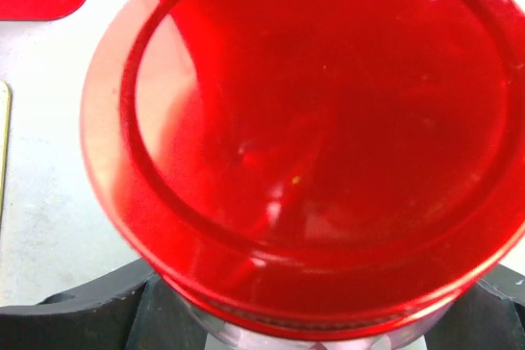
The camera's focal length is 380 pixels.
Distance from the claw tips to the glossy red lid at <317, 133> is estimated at 101 mm.
